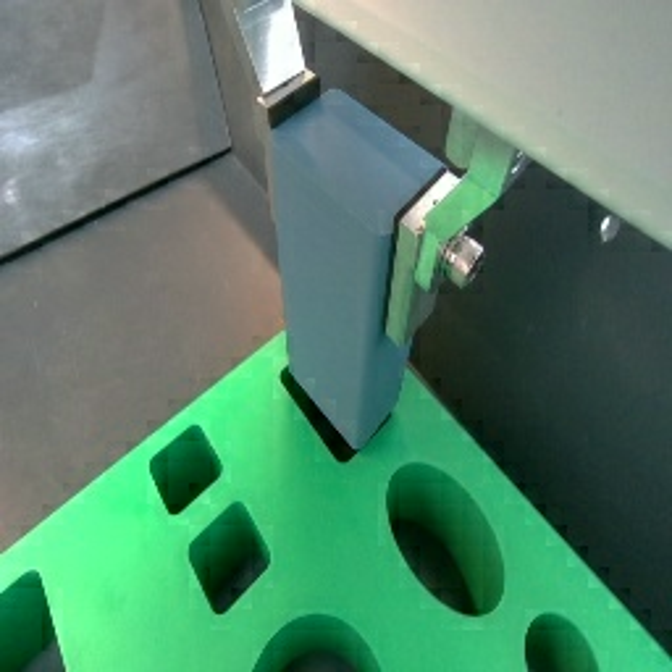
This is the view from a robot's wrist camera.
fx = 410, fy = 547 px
Prompt: i need the depth for point column 308, row 568
Response: 16.8 centimeters

Prompt: Which of these two is further from the camera: point column 439, row 297, point column 421, row 607?
Response: point column 439, row 297

Prompt: Tell me the distance between point column 80, row 458 and point column 439, row 297.
Response: 23.1 centimeters

Prompt: Is point column 150, row 240 farther from the camera than point column 547, row 135? Write 1 for yes and 0 for no.
Response: 1

Prompt: What is the depth value of point column 114, row 66?
Response: 36.8 centimeters

Prompt: Depth of point column 80, row 458 from the viewer?
Response: 24.6 centimeters

